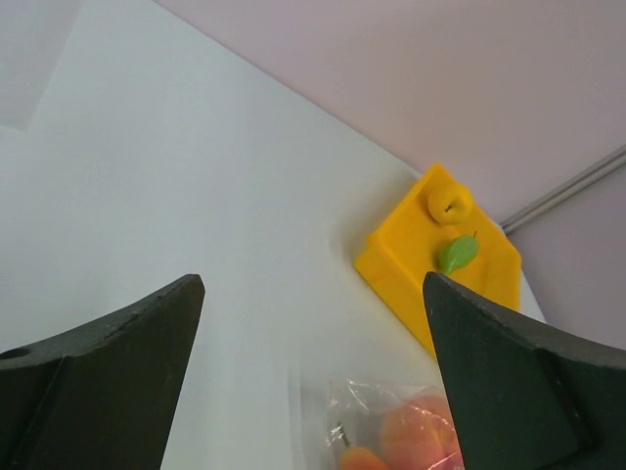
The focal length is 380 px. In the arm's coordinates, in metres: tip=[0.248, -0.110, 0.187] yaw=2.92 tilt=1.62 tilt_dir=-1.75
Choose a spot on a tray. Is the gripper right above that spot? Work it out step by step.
Tray: at (405, 270)
Going straight down, the gripper lands at: (154, 402)
Gap right in the image ≈ 0.220 m
Gap up in the image ≈ 0.175 m
Image right, in the arm's axes = (cos(yaw), sin(yaw)) = (cos(2.92), sin(2.92)) = (-0.976, 0.220)
Image up, in the arm's axes = (-sin(yaw), cos(yaw)) = (-0.220, -0.976)
Move = gap right · image right + gap up · image up = 0.220 · (-0.976, 0.220) + 0.175 · (-0.220, -0.976) = (-0.253, -0.122) m
Goal = tip + move = (0.248, -0.110) + (-0.253, -0.122) = (-0.005, -0.232) m
Length of the move = √((-0.253)² + (-0.122)²) = 0.281 m
Lined up (within 0.02 m)? 0.281 ≥ 0.02, so no
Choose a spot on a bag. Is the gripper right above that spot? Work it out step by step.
Bag: at (338, 412)
Going straight down, the gripper lands at: (154, 402)
Gap right in the image ≈ 0.163 m
Gap up in the image ≈ 0.024 m (measured in the arm's xy plane; from this camera angle, the point appears below the landing spot)
Image right, in the arm's axes = (cos(yaw), sin(yaw)) = (cos(2.92), sin(2.92)) = (-0.976, 0.220)
Image up, in the arm's axes = (-sin(yaw), cos(yaw)) = (-0.220, -0.976)
Move = gap right · image right + gap up · image up = 0.163 · (-0.976, 0.220) + 0.024 · (-0.220, -0.976) = (-0.164, 0.012) m
Goal = tip + move = (0.248, -0.110) + (-0.164, 0.012) = (0.084, -0.098) m
Length of the move = √((-0.164)² + 0.012²) = 0.164 m
Lined up (within 0.02 m)? 0.164 ≥ 0.02, so no
